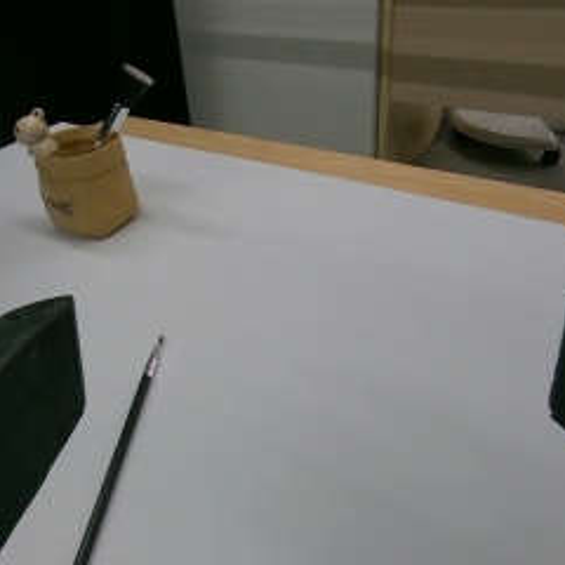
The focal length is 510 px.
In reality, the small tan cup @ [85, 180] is 7.3 cm wide.
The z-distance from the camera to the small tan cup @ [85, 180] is 41.7 cm.
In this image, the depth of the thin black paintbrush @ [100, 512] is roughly 24.0 cm.
